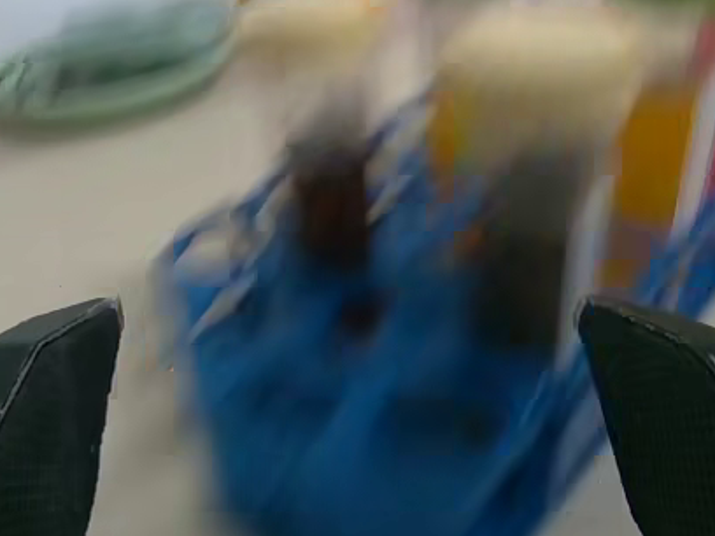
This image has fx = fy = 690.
Question: Which is nearest the camera out of pixel [263, 531] and pixel [700, 379]? Tell me briefly.
Answer: Out of pixel [263, 531] and pixel [700, 379], closest to the camera is pixel [700, 379].

Question: distance from pixel [291, 146] to pixel [426, 340]? (in inches) Tell me briefly.
Answer: Pixel [291, 146] and pixel [426, 340] sit about 2.4 inches from each other.

Question: So is pixel [426, 340] further from the camera than 3.3 inches, would you say? True or false?
Answer: True

Question: Between pixel [367, 410] and pixel [610, 0], which is nearer the lens? Tell me briefly.
Answer: Between pixel [610, 0] and pixel [367, 410], the lens is nearest to pixel [367, 410].

Question: How far apart, point to point, are pixel [367, 410] and pixel [610, 0]? (in inches) Tell me briefly.
Answer: Taking depth into account, pixel [367, 410] and pixel [610, 0] are 4.7 inches apart.

